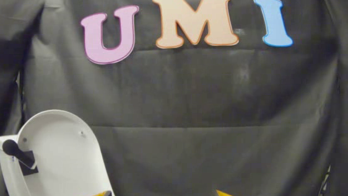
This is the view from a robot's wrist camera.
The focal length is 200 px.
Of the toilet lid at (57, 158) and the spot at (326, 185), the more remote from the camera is the spot at (326, 185).
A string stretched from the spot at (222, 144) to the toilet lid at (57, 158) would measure 60.0 cm.
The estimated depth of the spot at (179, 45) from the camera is 78.3 cm.
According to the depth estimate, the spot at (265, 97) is 75.7 cm from the camera.
